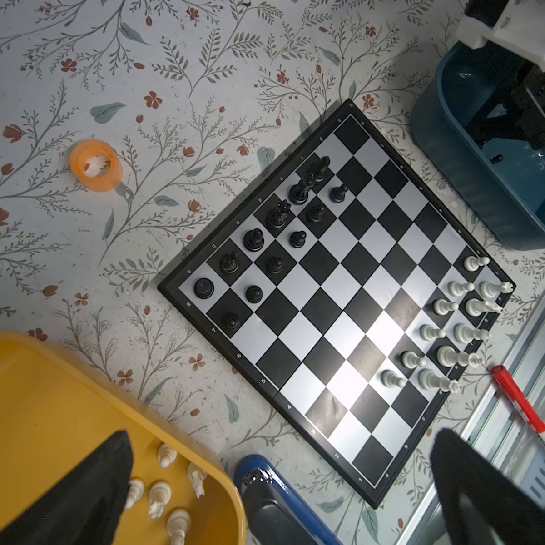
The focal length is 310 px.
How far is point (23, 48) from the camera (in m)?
0.29
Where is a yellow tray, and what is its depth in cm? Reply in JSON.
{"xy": [1, 411], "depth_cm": 24.6}
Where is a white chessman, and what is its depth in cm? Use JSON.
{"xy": [488, 290], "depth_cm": 34.3}
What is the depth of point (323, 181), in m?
0.32
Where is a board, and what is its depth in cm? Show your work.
Location: (334, 322)
Opposite edges: (265, 397), (451, 214)
Apparent size = √((451 − 265)² + (397 − 214)²) = 261 px
Physical size ≈ 27.8 cm
Distance from the camera = focal length × physical size ÷ apparent size = 310 × 27.8 ÷ 261 = 33.0 cm
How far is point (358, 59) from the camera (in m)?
0.37
